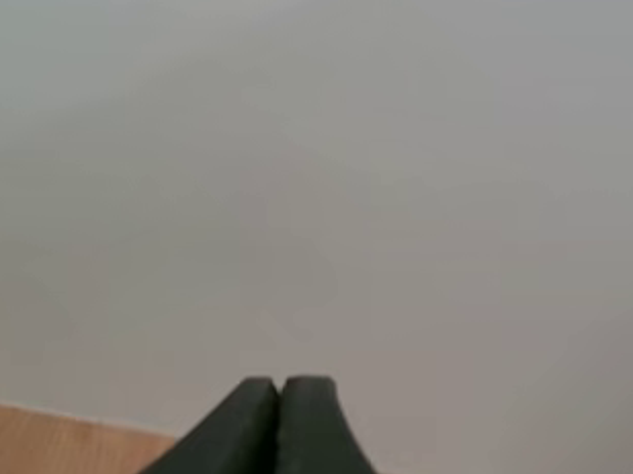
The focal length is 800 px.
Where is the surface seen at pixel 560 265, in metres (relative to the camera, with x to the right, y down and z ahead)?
(0.154, 0.018, 0.492)

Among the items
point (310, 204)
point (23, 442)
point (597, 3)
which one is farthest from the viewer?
point (23, 442)

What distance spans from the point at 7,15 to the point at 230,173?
15.3cm

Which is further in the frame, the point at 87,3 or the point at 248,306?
the point at 248,306

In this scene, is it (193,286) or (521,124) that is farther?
(193,286)

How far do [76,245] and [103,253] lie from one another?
0.017m

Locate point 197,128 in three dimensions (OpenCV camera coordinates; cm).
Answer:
(-6.9, -6.5, 47.2)

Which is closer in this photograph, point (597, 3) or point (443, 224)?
point (597, 3)

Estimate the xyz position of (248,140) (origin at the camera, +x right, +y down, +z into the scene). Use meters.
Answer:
(-0.039, -0.058, 0.473)

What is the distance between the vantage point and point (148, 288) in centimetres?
51.2

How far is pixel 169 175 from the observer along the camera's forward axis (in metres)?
0.484

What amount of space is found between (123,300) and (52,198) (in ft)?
0.256

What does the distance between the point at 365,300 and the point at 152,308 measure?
136 mm

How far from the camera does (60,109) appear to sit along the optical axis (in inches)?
18.60

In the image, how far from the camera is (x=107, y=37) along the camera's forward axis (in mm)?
455

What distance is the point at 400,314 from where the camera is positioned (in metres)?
0.510

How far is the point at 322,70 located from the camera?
0.455 m

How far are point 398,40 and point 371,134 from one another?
5.7 centimetres

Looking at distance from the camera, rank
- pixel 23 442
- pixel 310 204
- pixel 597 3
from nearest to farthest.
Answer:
pixel 597 3 → pixel 310 204 → pixel 23 442

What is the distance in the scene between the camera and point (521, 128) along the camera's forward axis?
0.462 m

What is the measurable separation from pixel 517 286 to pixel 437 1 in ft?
0.607

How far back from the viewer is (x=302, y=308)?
51.2 cm

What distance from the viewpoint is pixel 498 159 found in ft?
1.539
